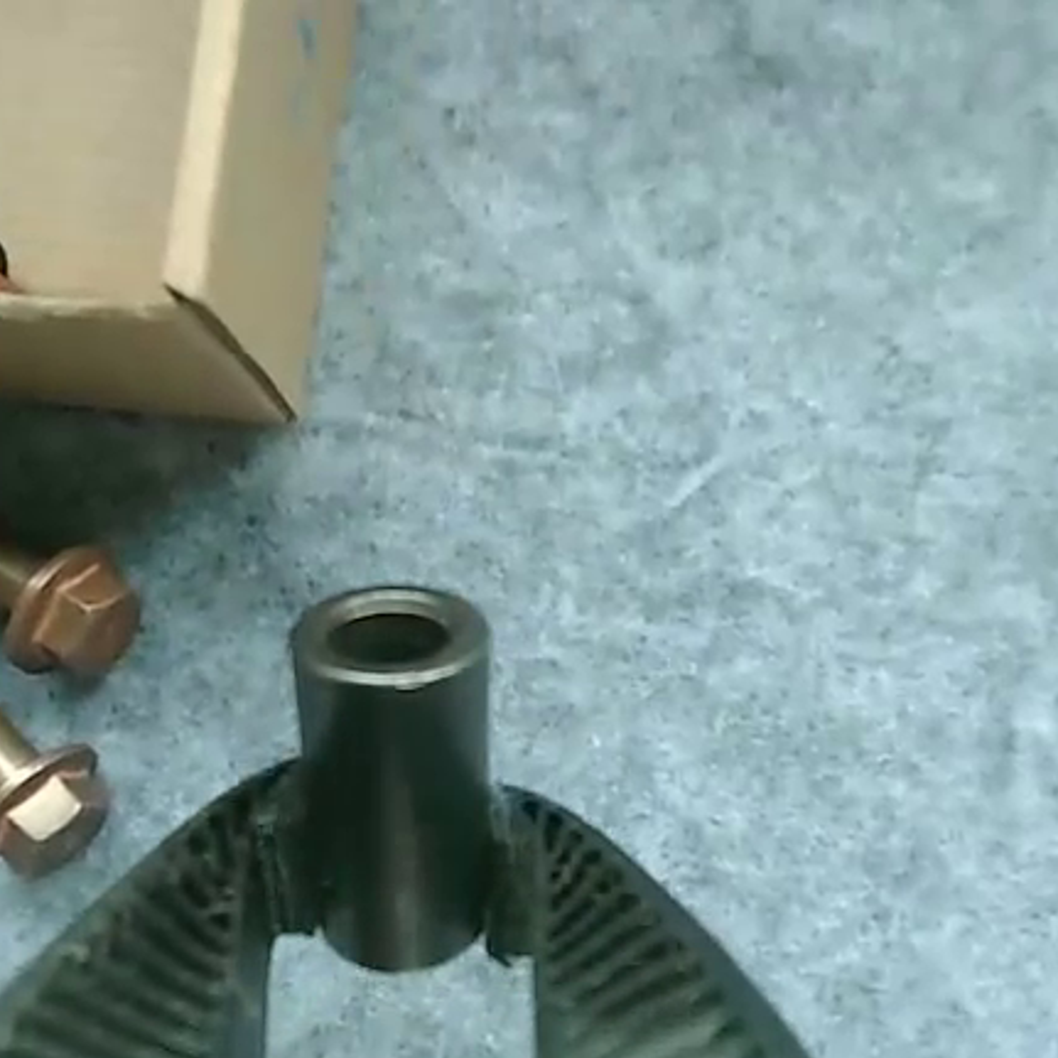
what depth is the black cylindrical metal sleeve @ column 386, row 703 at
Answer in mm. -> approx. 101 millimetres
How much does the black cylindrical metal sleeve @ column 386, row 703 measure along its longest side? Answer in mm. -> approx. 40 millimetres
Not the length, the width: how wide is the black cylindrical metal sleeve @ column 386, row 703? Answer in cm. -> approx. 1.8 centimetres
